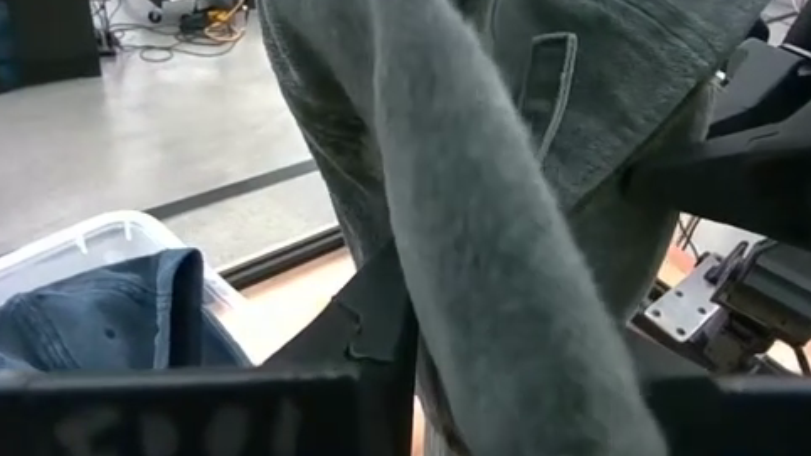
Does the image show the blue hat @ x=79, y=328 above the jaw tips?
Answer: no
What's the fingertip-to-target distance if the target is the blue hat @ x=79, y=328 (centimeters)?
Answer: 35.3
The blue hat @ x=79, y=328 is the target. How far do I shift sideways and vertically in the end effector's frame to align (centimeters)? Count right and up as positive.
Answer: (-22.8, -17.3)
